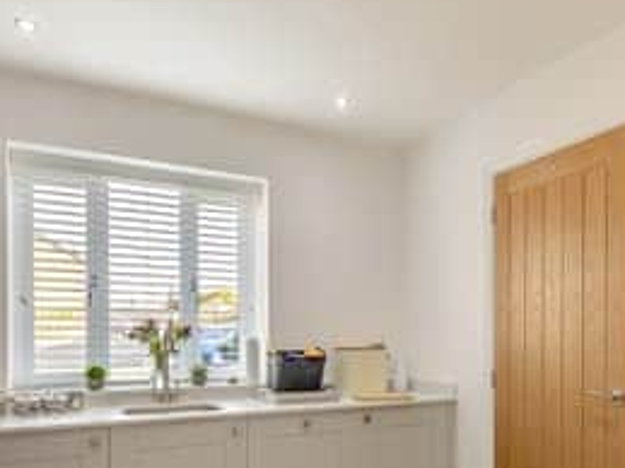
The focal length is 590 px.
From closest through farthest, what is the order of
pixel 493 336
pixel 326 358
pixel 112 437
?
1. pixel 112 437
2. pixel 493 336
3. pixel 326 358

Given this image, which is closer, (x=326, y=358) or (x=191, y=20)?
(x=191, y=20)

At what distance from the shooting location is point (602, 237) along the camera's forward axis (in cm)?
229

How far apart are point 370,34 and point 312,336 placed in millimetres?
1673

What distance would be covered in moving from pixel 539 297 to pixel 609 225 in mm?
479

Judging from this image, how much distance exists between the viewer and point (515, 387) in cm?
268

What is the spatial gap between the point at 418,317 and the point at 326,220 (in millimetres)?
797

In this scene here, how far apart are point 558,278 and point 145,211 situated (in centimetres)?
213

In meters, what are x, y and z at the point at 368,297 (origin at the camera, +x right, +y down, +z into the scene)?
(0.37, 0.42, 3.61)

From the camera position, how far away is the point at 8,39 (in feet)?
9.12

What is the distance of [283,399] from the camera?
3.02m

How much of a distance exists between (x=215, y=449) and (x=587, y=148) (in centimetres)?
206

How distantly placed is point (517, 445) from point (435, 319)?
3.04 feet

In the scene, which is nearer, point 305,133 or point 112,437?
point 112,437

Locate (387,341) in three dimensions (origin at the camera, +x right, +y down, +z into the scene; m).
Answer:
(0.49, 0.70, 3.63)

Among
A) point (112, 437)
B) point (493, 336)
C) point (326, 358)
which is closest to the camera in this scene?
point (112, 437)

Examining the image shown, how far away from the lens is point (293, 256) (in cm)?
350

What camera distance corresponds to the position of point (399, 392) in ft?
11.3

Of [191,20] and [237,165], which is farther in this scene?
[237,165]

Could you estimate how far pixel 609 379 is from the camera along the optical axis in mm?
2150

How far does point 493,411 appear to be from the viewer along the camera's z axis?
280 cm

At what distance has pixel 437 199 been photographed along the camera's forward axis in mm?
3463

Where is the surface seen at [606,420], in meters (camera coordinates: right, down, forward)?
(1.18, 0.75, 2.14)
